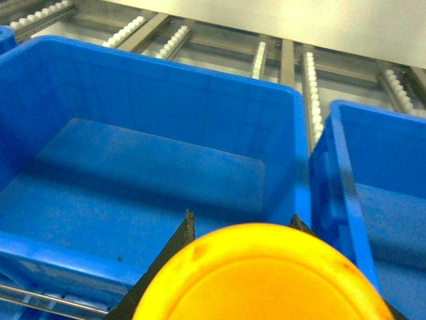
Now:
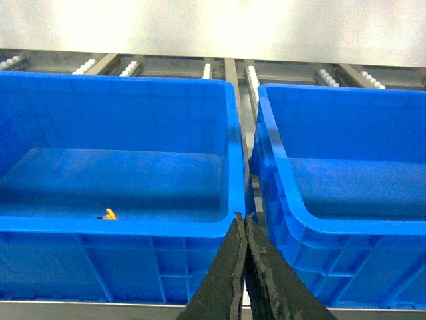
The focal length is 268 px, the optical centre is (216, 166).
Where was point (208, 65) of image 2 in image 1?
[262, 44]
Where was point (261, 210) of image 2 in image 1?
hidden
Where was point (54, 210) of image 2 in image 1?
[90, 194]
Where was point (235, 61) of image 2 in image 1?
[294, 43]
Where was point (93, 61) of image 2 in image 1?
[142, 19]
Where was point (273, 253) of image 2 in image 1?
on the gripper
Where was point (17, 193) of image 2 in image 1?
[56, 168]
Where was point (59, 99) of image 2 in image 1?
[109, 76]
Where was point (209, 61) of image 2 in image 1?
[264, 39]
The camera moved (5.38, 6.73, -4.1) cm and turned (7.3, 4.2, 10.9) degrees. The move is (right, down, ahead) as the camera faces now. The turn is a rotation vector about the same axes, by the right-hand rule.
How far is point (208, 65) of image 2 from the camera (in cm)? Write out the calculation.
In image 1: (262, 44)
Lens distortion: small
Without the rotation = (262, 44) rotated by (-7.3, -4.2, -10.9) degrees = (221, 79)
Parallax in y = 79 - 65 = 14 px
Pixels from centre = 79 - 166 = -87 px
Depth = (focal length · move down - pixels from centre · move ahead) / parallax = (268 · 6.73 - (-87) · (-4.1)) / 14 = (1803.64 - 356.7) / 14 = 1446.94 / 14 = 103.4 cm
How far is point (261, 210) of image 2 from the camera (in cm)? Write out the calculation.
In image 1: hidden, so can't triangulate
Estimated depth ≈ 43.3 cm
